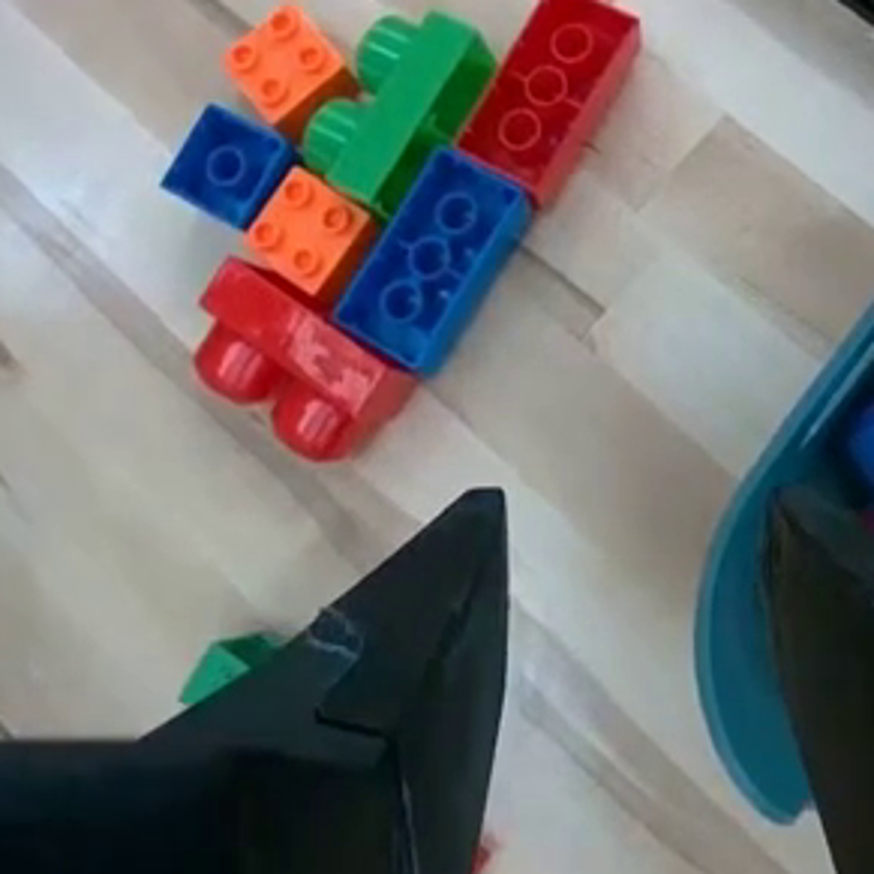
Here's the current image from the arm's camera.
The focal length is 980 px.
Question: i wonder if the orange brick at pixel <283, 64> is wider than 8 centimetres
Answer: nope

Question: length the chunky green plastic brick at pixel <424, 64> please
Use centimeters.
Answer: 6.3 centimetres

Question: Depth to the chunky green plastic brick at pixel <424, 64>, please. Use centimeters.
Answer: 29.7 centimetres

